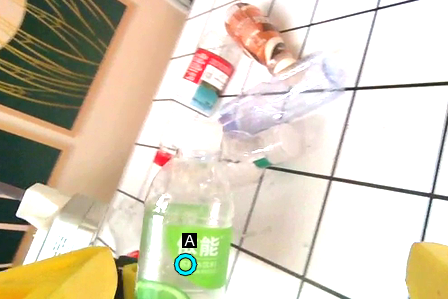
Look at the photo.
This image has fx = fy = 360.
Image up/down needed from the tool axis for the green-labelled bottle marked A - down
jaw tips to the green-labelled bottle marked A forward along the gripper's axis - 9 centimetres
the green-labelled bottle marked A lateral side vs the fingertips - left
